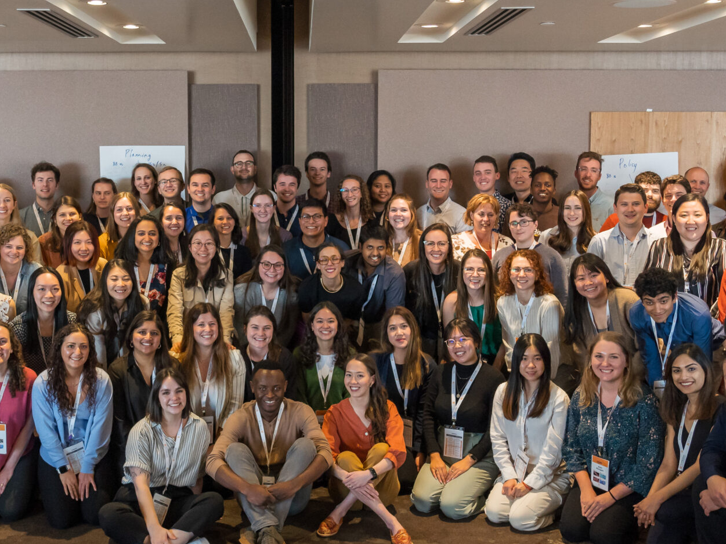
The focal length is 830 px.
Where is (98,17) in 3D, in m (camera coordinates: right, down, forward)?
(-2.00, -1.92, 6.10)

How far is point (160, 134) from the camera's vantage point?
7.55 m

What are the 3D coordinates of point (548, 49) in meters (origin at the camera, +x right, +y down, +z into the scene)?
(1.69, -2.05, 7.81)

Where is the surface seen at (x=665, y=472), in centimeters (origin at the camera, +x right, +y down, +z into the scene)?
(141, 94, 400)

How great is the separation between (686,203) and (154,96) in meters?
4.70

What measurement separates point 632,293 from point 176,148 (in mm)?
4531

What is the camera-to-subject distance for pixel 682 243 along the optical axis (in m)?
5.26

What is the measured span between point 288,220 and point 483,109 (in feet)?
8.05

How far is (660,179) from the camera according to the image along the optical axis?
7.16 meters

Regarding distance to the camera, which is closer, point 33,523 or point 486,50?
point 33,523

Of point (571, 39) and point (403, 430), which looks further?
point (571, 39)

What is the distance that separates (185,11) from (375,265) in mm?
2150

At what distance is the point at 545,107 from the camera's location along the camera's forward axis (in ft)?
25.8

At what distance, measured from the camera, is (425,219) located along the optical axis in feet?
23.4

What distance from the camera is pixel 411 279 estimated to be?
517 centimetres

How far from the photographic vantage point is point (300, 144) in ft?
25.8

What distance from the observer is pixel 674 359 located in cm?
382

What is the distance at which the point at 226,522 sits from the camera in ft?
14.0

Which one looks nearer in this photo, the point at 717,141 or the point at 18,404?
the point at 18,404

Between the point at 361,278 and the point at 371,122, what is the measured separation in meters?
3.06

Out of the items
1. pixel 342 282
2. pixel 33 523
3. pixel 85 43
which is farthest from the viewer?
pixel 85 43

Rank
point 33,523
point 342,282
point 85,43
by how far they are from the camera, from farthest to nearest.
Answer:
point 85,43 > point 342,282 > point 33,523

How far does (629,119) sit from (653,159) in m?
0.43
